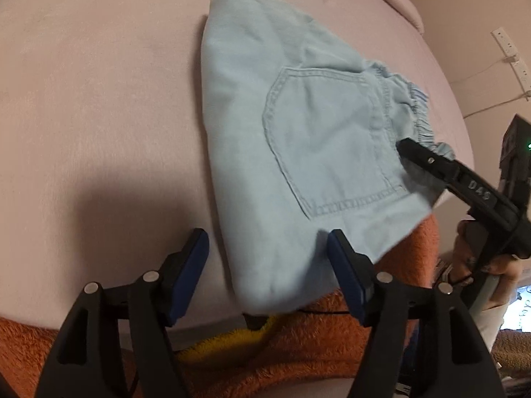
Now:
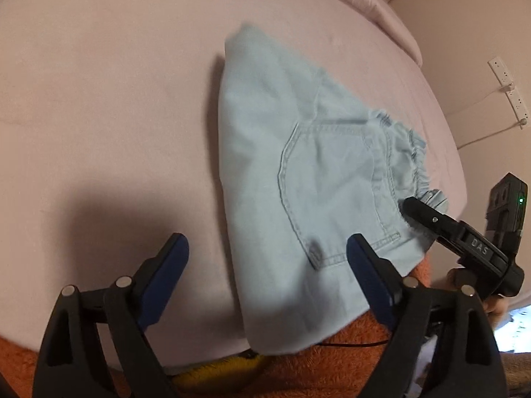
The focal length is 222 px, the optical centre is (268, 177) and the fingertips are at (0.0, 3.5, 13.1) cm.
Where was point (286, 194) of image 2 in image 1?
[273, 135]
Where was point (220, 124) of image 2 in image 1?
[202, 70]
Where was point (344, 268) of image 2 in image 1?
[340, 218]
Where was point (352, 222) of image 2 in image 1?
[349, 171]
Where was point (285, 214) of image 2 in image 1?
[272, 155]
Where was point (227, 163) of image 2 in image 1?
[210, 106]
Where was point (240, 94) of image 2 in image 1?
[222, 40]
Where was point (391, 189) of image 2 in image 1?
[391, 140]
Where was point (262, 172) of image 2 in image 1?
[245, 111]
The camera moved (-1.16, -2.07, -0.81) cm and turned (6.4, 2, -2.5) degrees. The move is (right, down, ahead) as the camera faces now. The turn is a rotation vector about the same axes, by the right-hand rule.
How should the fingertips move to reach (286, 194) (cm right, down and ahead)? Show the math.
In image 1: (273, 135)
Lens distortion: small
With the camera's turn undone = (273, 135) rotated by (-6.4, -2, 2.5) degrees = (266, 160)
Shift in y = 160 − 194 = -34 px
Pixels from centre = 160 − 177 = -17 px
Depth = (focal length × move down − pixels from centre × move ahead) ÷ shift = (222 × (-2.07) − (-17) × (-0.81)) ÷ (-34) = (-459.54 − 13.77) ÷ (-34) = -473.31 ÷ (-34) = 13.9 cm
Right of the camera = (x − centre x) × depth ÷ focal length = (286 − 268) × 13.9 ÷ 222 = 1.1 cm
Down from the camera = (y − centre y) × depth ÷ focal length = (194 − 177) × 13.9 ÷ 222 = 1.1 cm
Offset = (right, down, depth) − fingertips = (1.1, 1.1, 13.9) − (0.0, 3.5, 13.1) = (1.1, -2.4, 0.8) cm
Is that point where the fingertips would close? no
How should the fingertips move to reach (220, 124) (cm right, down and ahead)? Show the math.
In image 1: (202, 70)
Lens distortion: too large to triangulate
Depth by eye ≈ 14.2 cm
Right of the camera ≈ -3.2 cm
Down from the camera ≈ -3.5 cm
Offset = (right, down, depth) − fingertips = (-3.2, -3.5, 14.2) − (0.0, 3.5, 13.1) = (-3.2, -7.0, 1.1) cm
Is that point where the fingertips would close? no
